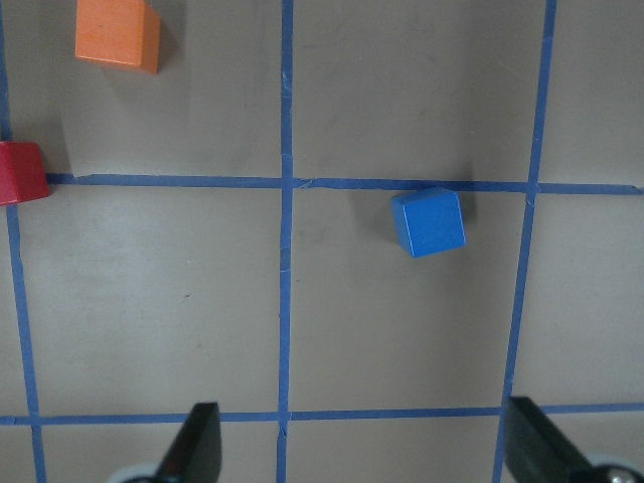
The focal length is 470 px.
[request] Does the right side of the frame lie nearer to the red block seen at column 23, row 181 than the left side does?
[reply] no
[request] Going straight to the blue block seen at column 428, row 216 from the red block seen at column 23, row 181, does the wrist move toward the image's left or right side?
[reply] right
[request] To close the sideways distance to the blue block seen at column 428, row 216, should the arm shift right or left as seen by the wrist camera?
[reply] right
